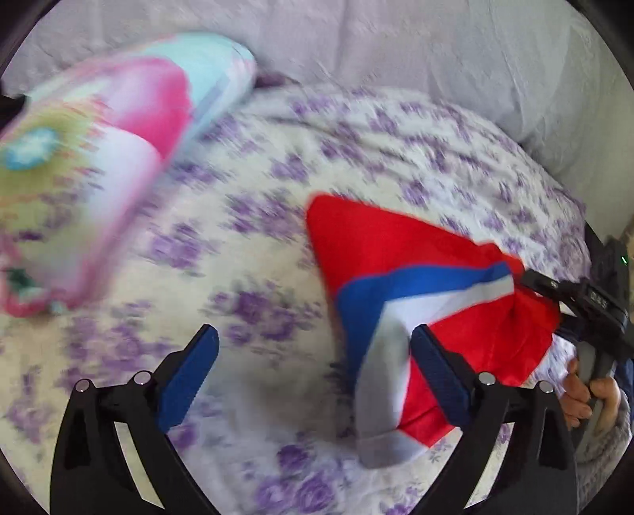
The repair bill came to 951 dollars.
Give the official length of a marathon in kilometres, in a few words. About 42.2 kilometres
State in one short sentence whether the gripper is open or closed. The gripper is open.
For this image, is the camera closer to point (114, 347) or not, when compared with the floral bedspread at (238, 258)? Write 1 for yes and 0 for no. 1
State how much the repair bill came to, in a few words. 951 dollars
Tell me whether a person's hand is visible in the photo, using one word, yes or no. Yes
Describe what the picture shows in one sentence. A gripper's two jaws reach over a floral-patterned bed surface with a red, white and blue cloth item and a colourful cushion-like item on it, while a hand holds a black device at the right.
